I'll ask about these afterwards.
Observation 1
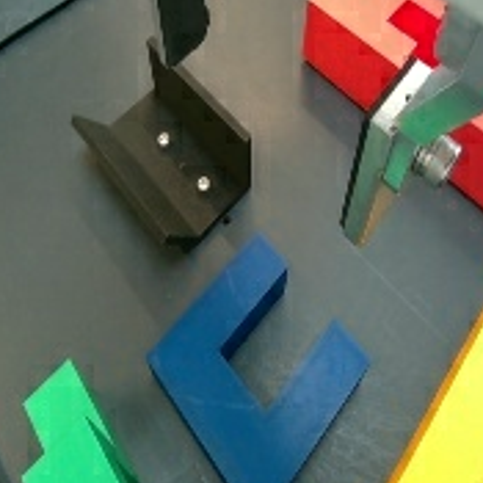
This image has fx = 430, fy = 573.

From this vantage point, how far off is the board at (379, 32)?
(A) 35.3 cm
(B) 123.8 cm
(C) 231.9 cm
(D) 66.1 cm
A
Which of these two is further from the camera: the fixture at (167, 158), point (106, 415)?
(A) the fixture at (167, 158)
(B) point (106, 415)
A
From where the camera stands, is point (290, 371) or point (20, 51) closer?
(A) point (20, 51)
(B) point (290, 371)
B
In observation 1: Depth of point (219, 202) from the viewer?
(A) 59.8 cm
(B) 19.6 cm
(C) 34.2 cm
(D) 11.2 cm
C
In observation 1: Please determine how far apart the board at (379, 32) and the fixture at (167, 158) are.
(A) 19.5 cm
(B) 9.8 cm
A
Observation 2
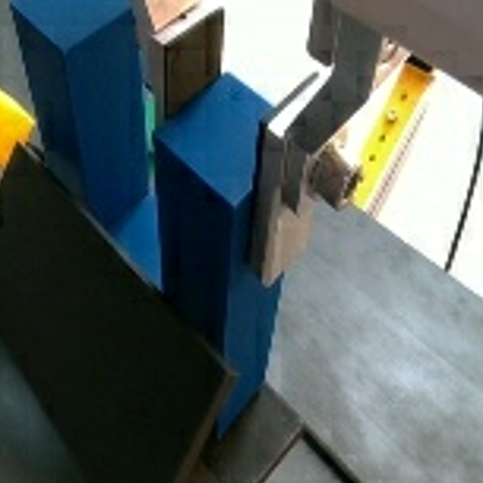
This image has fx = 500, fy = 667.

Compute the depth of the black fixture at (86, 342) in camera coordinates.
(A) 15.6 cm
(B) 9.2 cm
A
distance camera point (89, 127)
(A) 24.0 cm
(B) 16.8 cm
B
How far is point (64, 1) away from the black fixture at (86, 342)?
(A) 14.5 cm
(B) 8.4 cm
B
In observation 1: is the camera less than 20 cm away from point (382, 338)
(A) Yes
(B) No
B
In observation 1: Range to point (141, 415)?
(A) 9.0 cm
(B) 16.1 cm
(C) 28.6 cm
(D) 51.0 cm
C
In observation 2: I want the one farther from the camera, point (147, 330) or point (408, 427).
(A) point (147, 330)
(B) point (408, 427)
B
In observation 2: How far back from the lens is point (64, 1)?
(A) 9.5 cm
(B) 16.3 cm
B
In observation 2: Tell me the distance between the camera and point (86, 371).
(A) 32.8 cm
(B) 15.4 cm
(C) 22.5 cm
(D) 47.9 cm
B
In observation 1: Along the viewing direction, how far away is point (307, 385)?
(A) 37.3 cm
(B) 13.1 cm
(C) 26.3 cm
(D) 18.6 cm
C
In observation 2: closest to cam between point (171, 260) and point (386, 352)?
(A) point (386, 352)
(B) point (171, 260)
B
